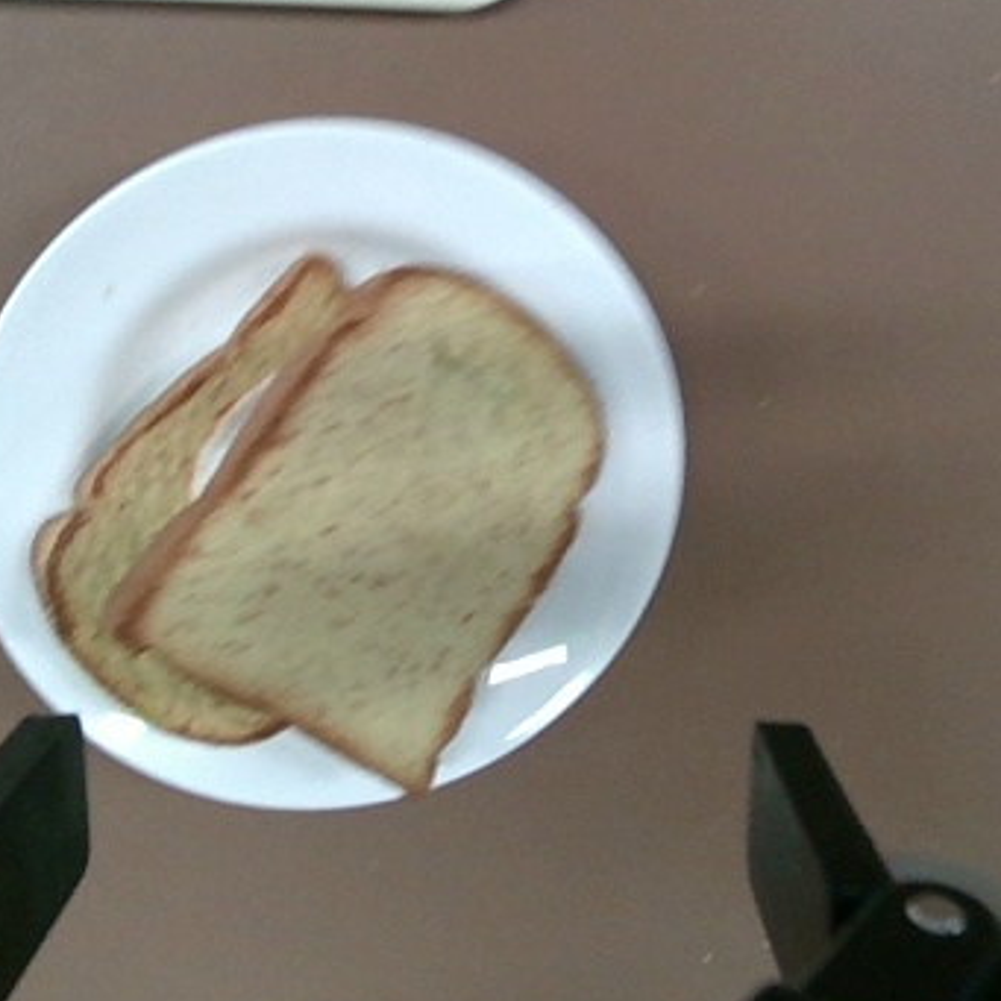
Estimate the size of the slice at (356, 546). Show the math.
Real size: about 13.8 cm
Opposite edges: (262, 707), (503, 297)
Size in pixels = sqrt((503 - 262)^2 + (707 - 297)^2) = 476 px
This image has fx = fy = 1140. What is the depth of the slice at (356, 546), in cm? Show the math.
Depth = focal length * real size / size in pixels = 1140 * 13.8 / 476 = 33.1 cm
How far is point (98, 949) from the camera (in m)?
0.41
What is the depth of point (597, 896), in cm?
44.1
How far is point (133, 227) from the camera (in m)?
0.33
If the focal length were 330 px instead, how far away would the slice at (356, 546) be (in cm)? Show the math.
Depth = focal length * real size / size in pixels = 330 * 13.8 / 476 = 9.6 cm
